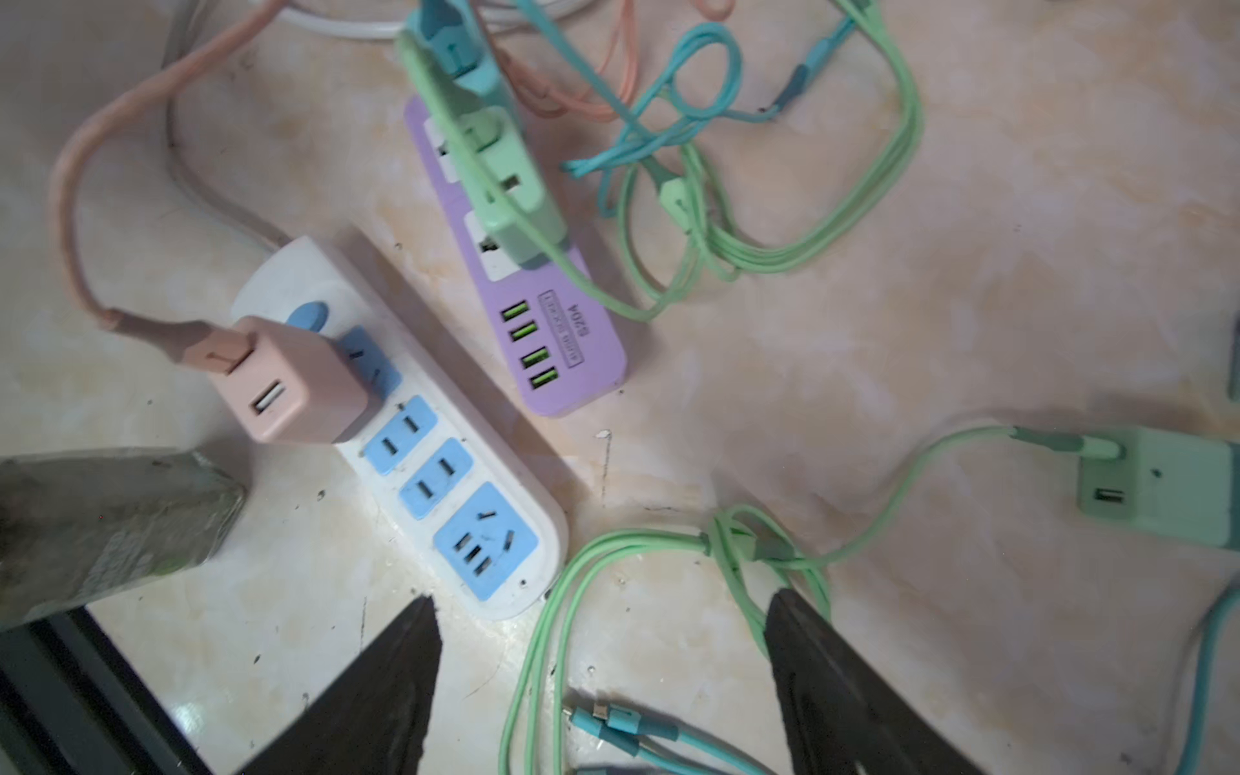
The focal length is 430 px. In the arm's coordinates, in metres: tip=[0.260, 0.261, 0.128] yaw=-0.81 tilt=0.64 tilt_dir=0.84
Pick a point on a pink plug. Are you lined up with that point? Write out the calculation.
Pink plug: pixel (296, 383)
Going straight down, the gripper lands at: (610, 528)
Offset right in the picture: about -0.106 m
Offset up in the picture: about 0.055 m
Picture right, in the arm's axes = (cos(yaw), sin(yaw)) = (cos(-0.81), sin(-0.81)) = (0.689, -0.724)
Picture up, in the arm's axes = (-sin(yaw), cos(yaw)) = (0.724, 0.689)
Move = offset right * picture right + offset up * picture up = -0.106 * (0.689, -0.724) + 0.055 * (0.724, 0.689) = (-0.033, 0.115) m
Target = tip + move = (0.260, 0.261) + (-0.033, 0.115) = (0.227, 0.376) m
Distance to move = sqrt((-0.033)^2 + 0.115^2) = 0.120 m
Lined up (within 0.02 m)? 0.120 >= 0.02, so no
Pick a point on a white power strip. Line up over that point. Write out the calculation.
White power strip: pixel (288, 275)
Going straight down, the gripper lands at: (610, 528)
Offset right in the picture: about -0.149 m
Offset up in the picture: about 0.109 m
Picture right, in the arm's axes = (cos(yaw), sin(yaw)) = (cos(-0.81), sin(-0.81)) = (0.689, -0.724)
Picture up, in the arm's axes = (-sin(yaw), cos(yaw)) = (0.724, 0.689)
Move = offset right * picture right + offset up * picture up = -0.149 * (0.689, -0.724) + 0.109 * (0.724, 0.689) = (-0.024, 0.183) m
Target = tip + move = (0.260, 0.261) + (-0.024, 0.183) = (0.236, 0.444) m
Distance to move = sqrt((-0.024)^2 + 0.183^2) = 0.185 m
Lined up before the move (within 0.02 m)? 0.185 >= 0.02, so no
